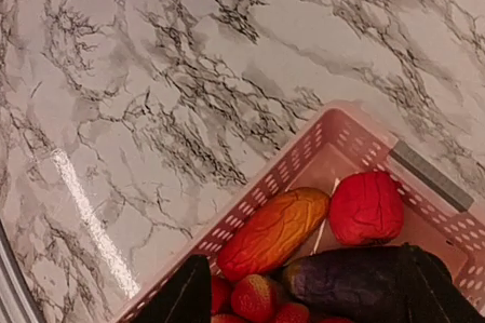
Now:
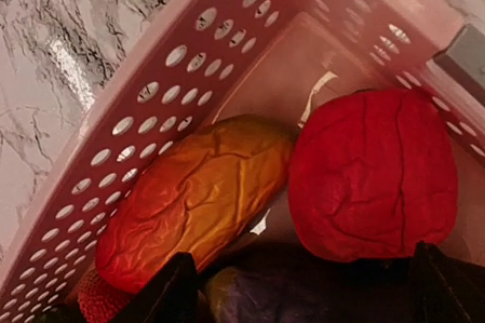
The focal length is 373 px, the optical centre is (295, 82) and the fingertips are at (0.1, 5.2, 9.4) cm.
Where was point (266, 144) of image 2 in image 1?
[318, 196]
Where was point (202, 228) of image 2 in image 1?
[289, 233]
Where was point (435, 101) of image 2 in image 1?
[391, 176]
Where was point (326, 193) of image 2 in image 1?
[350, 207]
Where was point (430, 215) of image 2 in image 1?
[392, 214]
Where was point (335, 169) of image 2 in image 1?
[353, 198]
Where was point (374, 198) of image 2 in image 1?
[369, 208]
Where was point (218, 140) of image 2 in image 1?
[297, 194]
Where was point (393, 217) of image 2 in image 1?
[377, 214]
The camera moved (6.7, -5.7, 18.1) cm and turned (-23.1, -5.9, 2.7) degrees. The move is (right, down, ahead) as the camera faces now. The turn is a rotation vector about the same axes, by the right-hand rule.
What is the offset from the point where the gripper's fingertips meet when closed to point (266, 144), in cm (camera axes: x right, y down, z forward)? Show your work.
Match in image 1: (318, 196)
Lens distortion: too large to triangulate
Depth by eye ≈ 14.5 cm
Right of the camera = (x - centre x) × depth / focal length = (266 - 295) × 14.5 / 373 = -1.1 cm
Down from the camera = (y - centre y) × depth / focal length = (144 - 82) × 14.5 / 373 = 2.4 cm
From the fingertips = (right, down, depth) - fingertips = (-1.1, 2.4, 14.5) - (0.1, 5.2, 9.4) = (-1.2, -2.8, 5.1) cm
Would closing now pinch that exact spot? no
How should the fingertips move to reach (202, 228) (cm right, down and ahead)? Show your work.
Match in image 1: (289, 233)
Lens distortion: large, but it mostly cancels out here
Corrected for the turn = (289, 233) rotated by (23.1, 5.9, -2.7) degrees = (330, 75)
Disparity in y = 75 - 228 = -153 px
Pixels from centre = 75 - 82 = -7 px
Depth = (focal length × move down - pixels from centre × move ahead) / disparity = (373 × (-5.7) - (-7) × 18.1) / (-153) = (-2126.1 - (-126.7)) / (-153) = -1999.4 / (-153) = 13.1 cm
Right of the camera ≈ -3.5 cm
Down from the camera ≈ 5.5 cm
From the fingertips = (right, down, depth) - fingertips = (-3.5, 5.5, 13.1) - (0.1, 5.2, 9.4) = (-3.6, 0.3, 3.7) cm
Would closing now pinch that exact spot? no
